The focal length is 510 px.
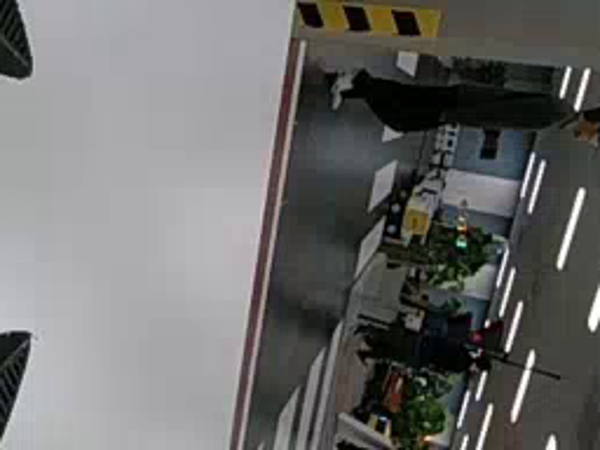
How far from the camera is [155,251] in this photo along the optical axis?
365mm

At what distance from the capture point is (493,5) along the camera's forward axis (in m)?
1.86

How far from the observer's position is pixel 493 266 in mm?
9560

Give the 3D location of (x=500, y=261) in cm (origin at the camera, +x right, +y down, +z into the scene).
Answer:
(349.7, 63.3, 956.3)

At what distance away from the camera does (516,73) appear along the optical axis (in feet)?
39.23

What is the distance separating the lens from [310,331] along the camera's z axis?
4931mm

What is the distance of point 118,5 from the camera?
265 mm

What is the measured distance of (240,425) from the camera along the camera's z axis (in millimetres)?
3506

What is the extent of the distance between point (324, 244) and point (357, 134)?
118.2 centimetres

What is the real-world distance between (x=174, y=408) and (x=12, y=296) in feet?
0.85

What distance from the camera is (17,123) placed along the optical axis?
0.22 m

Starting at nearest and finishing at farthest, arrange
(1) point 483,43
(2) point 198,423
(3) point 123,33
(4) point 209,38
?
1. (3) point 123,33
2. (4) point 209,38
3. (2) point 198,423
4. (1) point 483,43

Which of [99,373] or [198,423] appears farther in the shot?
[198,423]

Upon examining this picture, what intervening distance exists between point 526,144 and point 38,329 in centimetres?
1030.9

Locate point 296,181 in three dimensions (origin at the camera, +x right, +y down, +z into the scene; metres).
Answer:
(-0.037, -0.300, 3.516)

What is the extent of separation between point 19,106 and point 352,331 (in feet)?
23.24

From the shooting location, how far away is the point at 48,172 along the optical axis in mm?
244

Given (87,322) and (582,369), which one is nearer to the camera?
(87,322)

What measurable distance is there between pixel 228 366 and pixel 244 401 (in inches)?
123.40

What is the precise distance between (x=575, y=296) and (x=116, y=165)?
25.353 ft

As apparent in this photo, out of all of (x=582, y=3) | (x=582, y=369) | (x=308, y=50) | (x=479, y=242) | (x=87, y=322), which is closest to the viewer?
(x=87, y=322)

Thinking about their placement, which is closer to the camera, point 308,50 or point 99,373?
point 99,373

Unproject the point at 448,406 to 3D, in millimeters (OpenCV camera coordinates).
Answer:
(2614, 3252, 9643)
